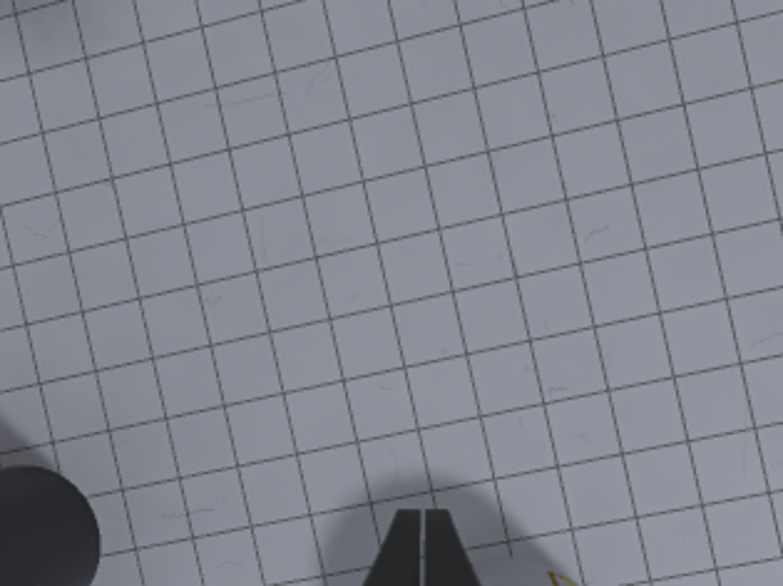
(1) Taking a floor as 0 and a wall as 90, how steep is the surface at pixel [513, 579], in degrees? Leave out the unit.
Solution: 87
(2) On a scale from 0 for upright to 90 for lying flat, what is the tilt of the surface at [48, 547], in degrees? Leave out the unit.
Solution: 5
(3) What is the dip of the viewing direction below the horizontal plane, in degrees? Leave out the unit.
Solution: 82
